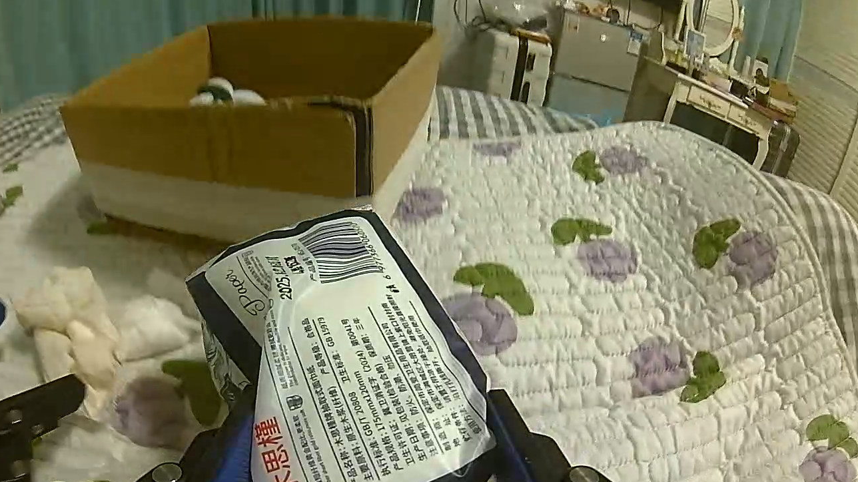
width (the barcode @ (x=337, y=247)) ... 1.9 cm
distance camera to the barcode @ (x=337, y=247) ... 13.9 cm
